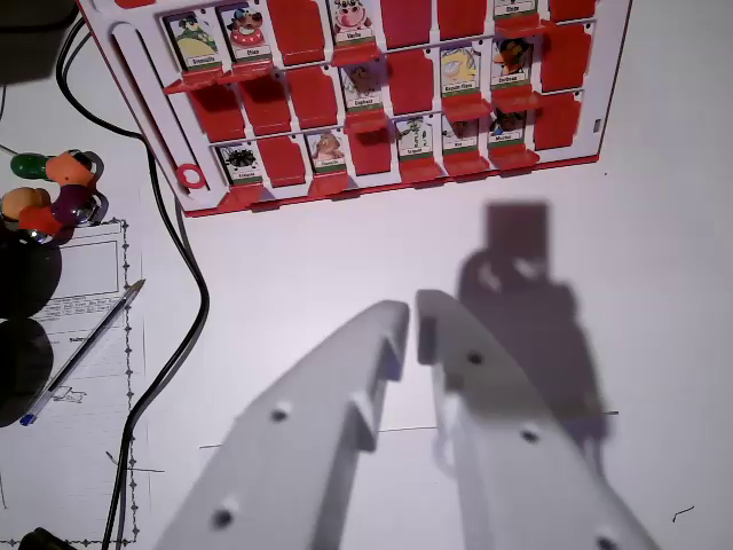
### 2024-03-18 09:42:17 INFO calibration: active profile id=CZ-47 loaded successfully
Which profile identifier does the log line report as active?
CZ-47

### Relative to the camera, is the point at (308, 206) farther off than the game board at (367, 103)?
yep

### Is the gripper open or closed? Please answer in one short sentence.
The gripper is almost fully closed, with its fingertips nearly touching.

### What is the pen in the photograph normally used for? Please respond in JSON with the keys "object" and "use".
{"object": "pen", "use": "writing or drawing"}

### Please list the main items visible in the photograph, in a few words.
Red game board, character cards, pen, printed paper, black cable, colourful rounded object, gripper

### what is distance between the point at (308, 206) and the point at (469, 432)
roughly 26.2 cm

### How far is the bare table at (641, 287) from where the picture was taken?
roughly 28.1 cm

